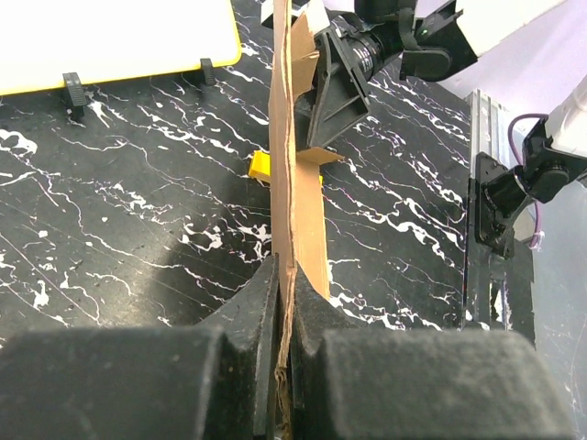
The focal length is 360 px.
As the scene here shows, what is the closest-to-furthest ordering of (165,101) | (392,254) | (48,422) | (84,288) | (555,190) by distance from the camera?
1. (48,422)
2. (84,288)
3. (165,101)
4. (392,254)
5. (555,190)

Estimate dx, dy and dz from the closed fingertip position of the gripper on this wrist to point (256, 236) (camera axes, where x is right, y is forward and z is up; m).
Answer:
(-0.031, 0.233, 0.005)

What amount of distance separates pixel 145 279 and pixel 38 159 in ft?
0.491

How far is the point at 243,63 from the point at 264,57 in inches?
1.66

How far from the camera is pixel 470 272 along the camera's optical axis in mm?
496

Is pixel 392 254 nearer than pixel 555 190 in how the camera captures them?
Yes

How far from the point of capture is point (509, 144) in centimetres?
70.0

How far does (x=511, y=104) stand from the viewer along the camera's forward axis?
0.750m

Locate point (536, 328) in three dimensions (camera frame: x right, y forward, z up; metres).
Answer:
(0.348, 0.497, -0.148)

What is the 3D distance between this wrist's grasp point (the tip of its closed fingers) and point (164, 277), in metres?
0.210

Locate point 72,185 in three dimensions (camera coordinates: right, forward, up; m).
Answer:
(-0.197, 0.329, 0.034)

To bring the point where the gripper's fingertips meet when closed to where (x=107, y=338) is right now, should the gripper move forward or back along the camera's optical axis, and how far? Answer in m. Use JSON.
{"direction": "back", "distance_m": 0.116}

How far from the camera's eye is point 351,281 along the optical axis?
0.406 metres

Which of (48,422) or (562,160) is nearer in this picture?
(48,422)

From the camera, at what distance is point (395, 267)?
1.452 feet

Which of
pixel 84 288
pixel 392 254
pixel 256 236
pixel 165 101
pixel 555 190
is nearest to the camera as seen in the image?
pixel 84 288

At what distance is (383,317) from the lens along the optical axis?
40.2cm

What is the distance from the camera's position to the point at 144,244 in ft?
1.086

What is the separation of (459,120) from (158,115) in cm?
54.2

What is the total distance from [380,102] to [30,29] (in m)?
0.470

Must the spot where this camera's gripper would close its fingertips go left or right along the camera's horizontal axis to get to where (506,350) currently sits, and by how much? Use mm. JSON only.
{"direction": "right", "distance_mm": 22}

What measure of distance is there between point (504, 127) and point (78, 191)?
0.769 m

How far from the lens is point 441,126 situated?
633 mm

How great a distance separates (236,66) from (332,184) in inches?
8.26

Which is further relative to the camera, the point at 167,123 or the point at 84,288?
the point at 167,123

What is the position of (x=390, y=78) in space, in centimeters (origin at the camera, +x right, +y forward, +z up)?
(18.3, 63.5, 25.6)

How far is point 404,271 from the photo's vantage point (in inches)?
17.53
